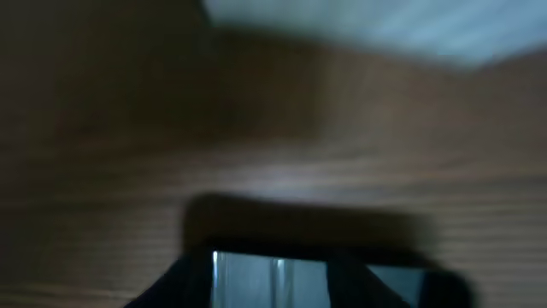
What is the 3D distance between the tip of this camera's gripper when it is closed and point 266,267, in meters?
0.11

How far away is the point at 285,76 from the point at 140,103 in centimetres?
10.0

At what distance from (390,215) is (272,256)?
91 mm

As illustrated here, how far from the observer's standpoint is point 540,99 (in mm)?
198

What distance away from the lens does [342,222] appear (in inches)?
7.90

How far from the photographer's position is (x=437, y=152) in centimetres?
20.0

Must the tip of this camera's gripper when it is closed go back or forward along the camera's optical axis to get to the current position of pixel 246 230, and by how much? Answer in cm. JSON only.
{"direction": "forward", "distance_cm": 10.1}

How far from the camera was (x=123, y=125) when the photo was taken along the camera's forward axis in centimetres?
18.8

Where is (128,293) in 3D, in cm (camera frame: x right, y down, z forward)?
(-10.3, 10.2, 20.3)

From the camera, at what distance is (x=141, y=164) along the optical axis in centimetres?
19.2

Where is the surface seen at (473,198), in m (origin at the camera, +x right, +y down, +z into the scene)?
(0.153, 0.032, 0.205)

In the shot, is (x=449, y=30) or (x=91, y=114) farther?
(x=91, y=114)

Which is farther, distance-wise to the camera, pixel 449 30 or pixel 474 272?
pixel 474 272

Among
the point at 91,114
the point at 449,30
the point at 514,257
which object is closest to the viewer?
the point at 449,30

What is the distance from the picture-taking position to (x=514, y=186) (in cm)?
20.5

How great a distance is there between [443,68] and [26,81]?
11.19 inches

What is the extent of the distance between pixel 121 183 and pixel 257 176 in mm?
95

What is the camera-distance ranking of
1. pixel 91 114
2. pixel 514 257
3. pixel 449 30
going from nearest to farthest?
pixel 449 30
pixel 91 114
pixel 514 257

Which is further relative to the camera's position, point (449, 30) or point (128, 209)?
point (128, 209)

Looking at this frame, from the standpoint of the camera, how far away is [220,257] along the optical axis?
197 mm

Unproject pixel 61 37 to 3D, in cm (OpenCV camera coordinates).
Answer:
(-13.6, -7.7, 18.0)

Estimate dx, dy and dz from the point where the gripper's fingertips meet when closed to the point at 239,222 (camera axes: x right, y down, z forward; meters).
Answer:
(-0.021, 0.012, 0.101)

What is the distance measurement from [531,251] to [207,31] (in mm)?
290

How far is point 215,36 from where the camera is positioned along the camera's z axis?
18.4 centimetres

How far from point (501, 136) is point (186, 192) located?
0.23 m

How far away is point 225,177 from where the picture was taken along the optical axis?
19.5 centimetres

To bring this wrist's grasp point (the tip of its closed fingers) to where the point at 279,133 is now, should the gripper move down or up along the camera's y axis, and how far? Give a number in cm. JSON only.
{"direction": "up", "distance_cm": 5.0}
